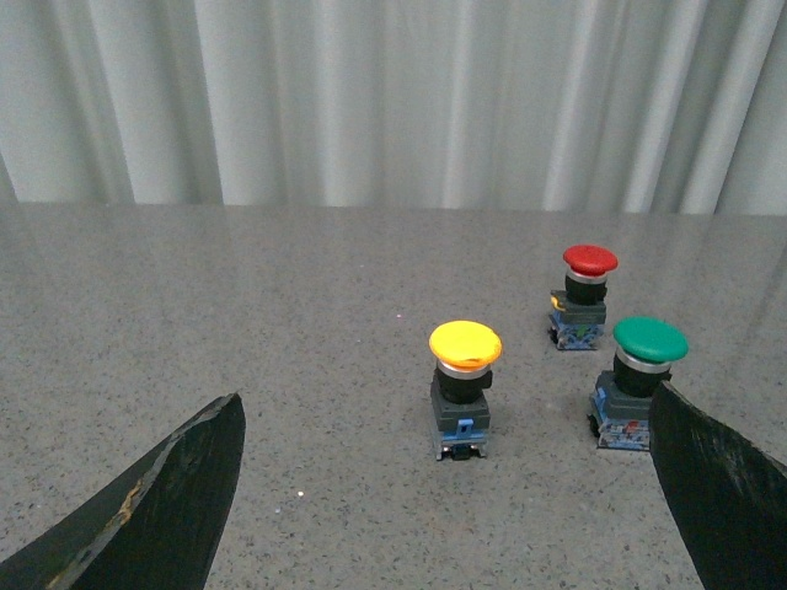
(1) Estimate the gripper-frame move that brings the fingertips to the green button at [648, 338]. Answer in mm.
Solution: The TCP reaches the green button at [648, 338] after a tool-frame translation of 130 mm to the right, 80 mm down and 142 mm forward.
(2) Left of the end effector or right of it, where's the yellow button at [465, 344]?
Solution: To line up with the yellow button at [465, 344], the gripper must shift right.
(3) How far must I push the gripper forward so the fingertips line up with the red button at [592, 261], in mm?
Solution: The forward distance from the fingertips along the gripper's pointing direction to the red button at [592, 261] is 244 mm.
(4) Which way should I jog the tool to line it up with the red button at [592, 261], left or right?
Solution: Relative to the end effector, the red button at [592, 261] falls on the right.
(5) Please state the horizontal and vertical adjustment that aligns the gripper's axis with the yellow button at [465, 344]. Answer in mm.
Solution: The sideways and vertical offset from the gripper's axis to the yellow button at [465, 344] is 30 mm to the right and 80 mm down.
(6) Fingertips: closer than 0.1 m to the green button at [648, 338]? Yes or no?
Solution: No.
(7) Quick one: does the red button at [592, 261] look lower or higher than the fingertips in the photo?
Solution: The red button at [592, 261] is higher in the photo.
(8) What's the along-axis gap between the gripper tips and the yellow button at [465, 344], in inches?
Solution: Projected onto the approach axis, the distance from the fingertips to the yellow button at [465, 344] comes to 5.4 in.
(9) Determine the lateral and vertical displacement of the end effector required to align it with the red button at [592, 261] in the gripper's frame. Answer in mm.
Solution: Aligning the claw with the red button at [592, 261] in the gripper's own frame takes 136 mm to the right and 82 mm down.
